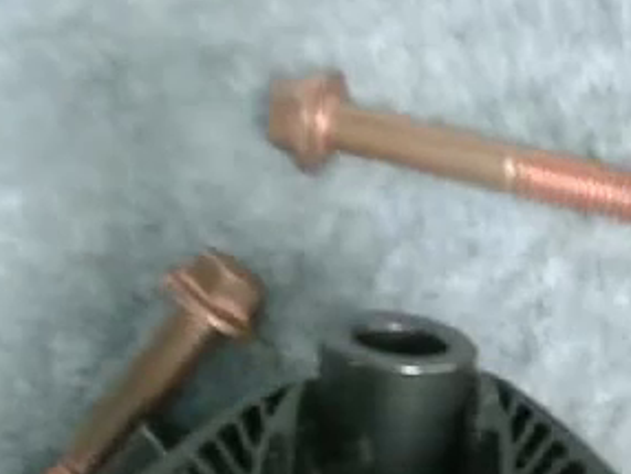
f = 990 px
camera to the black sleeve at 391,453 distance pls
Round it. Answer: around 12 centimeters
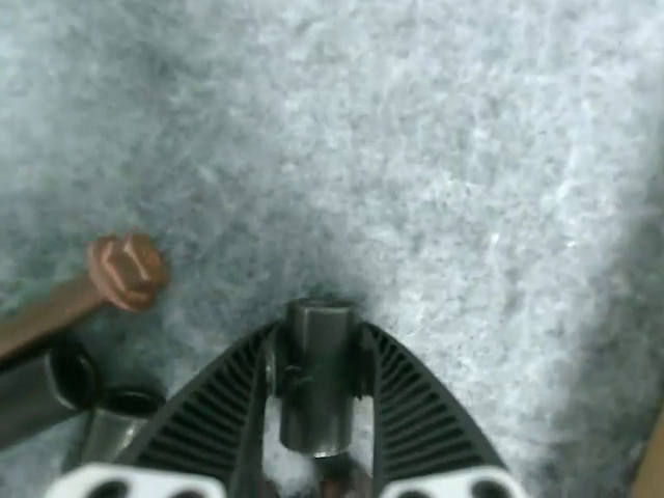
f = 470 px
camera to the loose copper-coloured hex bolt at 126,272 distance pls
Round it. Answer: around 11 centimeters
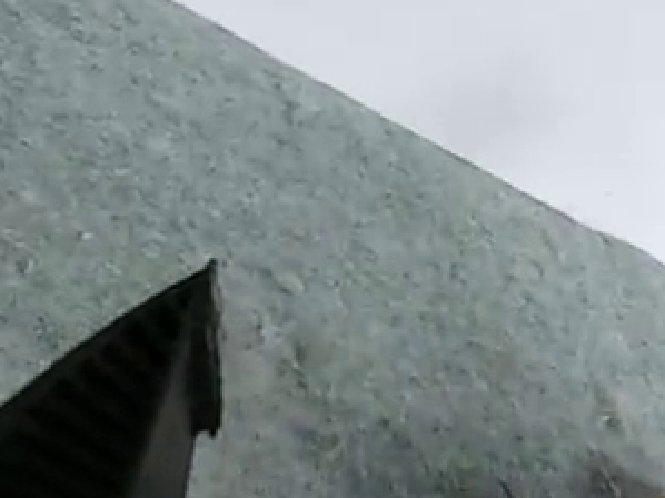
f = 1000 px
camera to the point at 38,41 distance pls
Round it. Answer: around 36 centimeters
